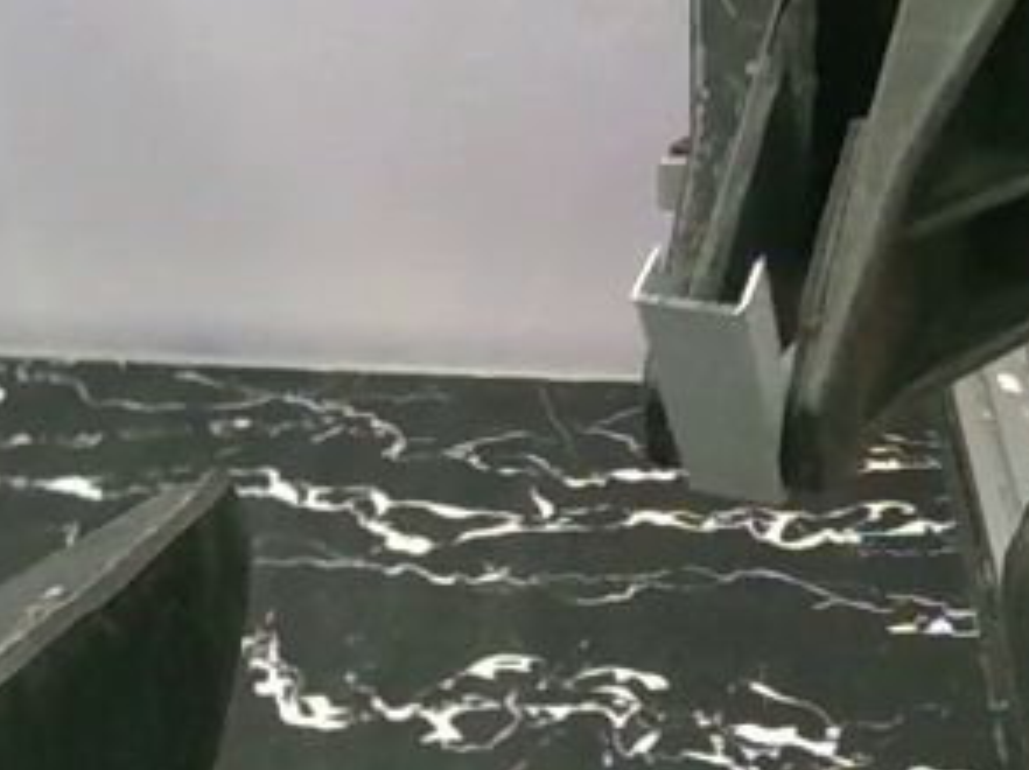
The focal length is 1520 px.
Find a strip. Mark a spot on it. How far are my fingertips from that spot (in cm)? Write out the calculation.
Where the fingertips would meet: at (609, 527), depth ≈ 14.9 cm
Strip: at (708, 365), depth ≈ 17.9 cm
Forward = object depth - fingertip depth = 17.9 - 14.9 = 3.0 cm
Right of the fingertips ≈ 1.1 cm
Down from the fingertips ≈ -1.5 cm
Total distance = √(forward² + right² + down²) = √(3.0² + 1.1² + (-1.5)²) = 3.5 cm
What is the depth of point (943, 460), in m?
0.73
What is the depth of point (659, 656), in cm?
60.8
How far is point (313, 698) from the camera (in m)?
0.58
